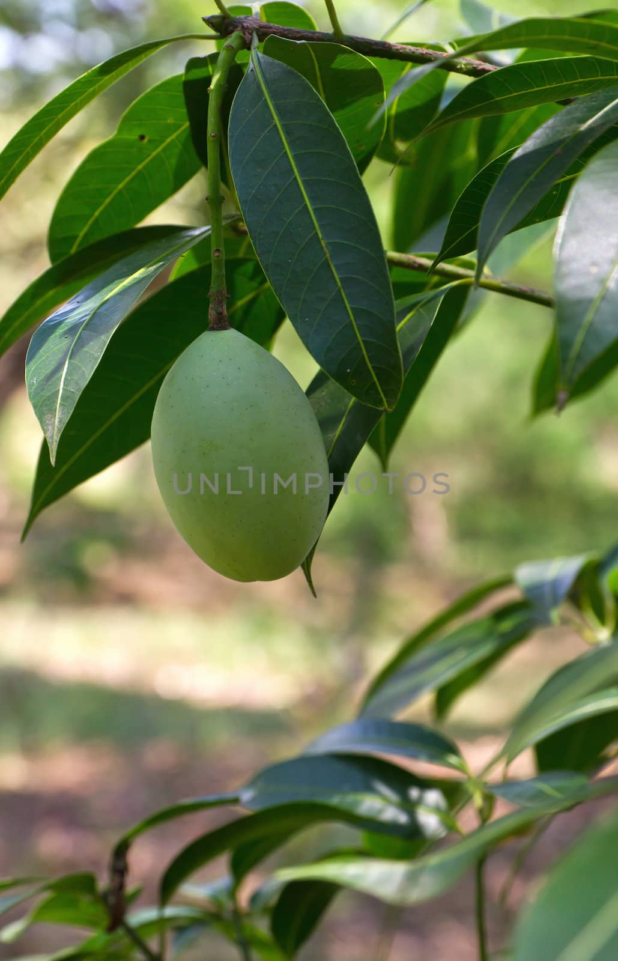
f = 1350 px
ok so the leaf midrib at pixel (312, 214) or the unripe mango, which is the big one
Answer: The leaf midrib is the bigger object.
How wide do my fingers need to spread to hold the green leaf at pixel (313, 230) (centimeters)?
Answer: roughly 4.3 cm
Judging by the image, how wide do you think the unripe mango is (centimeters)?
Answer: The unripe mango: about 6.2 cm.
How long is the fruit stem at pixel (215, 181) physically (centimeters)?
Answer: around 11.0 cm
